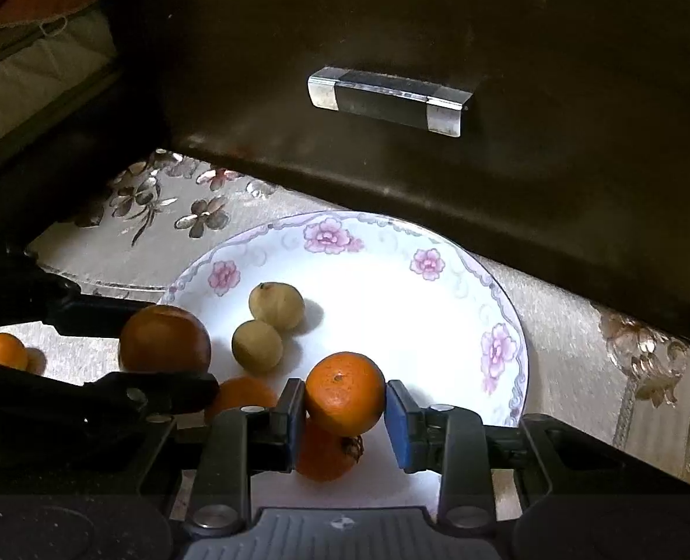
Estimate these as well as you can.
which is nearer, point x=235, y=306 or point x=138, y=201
point x=235, y=306
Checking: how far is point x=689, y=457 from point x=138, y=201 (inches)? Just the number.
16.4
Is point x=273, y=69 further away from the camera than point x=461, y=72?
Yes.
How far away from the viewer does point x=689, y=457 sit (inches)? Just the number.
6.1
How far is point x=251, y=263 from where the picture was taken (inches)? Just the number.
9.4
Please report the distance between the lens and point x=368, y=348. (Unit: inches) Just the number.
8.4
